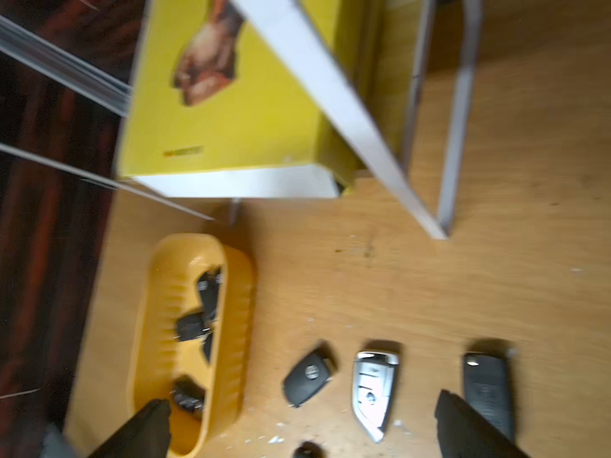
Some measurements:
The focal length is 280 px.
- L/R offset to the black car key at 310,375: 1.3 cm to the right
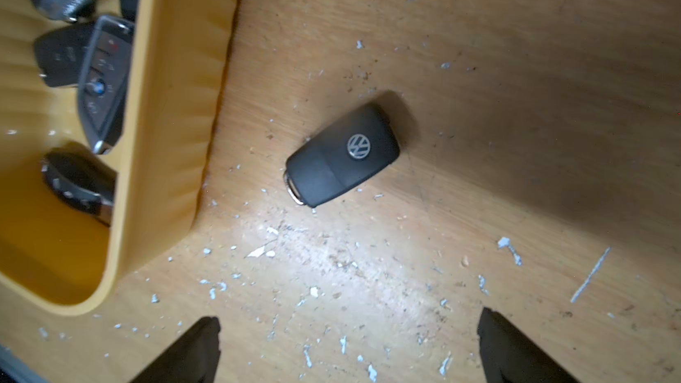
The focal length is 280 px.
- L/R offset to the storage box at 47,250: 19.1 cm to the left
